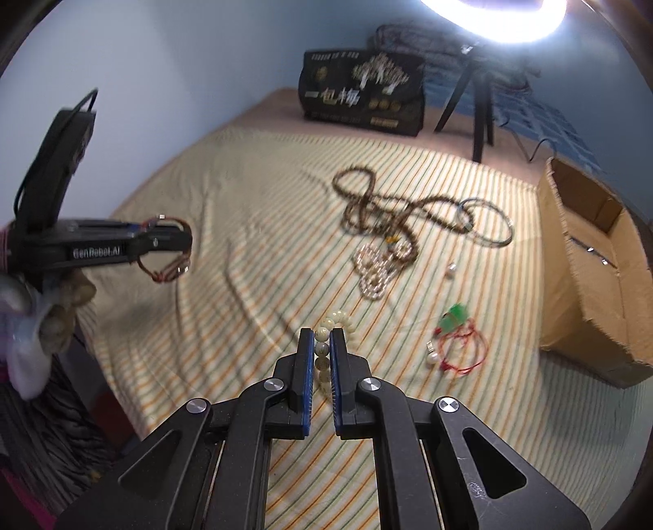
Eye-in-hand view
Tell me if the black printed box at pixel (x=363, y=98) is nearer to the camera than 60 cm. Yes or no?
yes

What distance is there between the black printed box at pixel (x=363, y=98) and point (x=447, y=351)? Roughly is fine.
~40 cm

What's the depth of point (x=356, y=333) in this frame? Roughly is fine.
~18 cm

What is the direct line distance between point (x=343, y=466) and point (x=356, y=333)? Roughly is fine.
~10 cm

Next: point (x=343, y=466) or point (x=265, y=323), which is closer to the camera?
point (x=343, y=466)

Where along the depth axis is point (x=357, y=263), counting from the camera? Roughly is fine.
~22 cm

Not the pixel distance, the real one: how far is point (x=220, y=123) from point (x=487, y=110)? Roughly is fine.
~59 cm

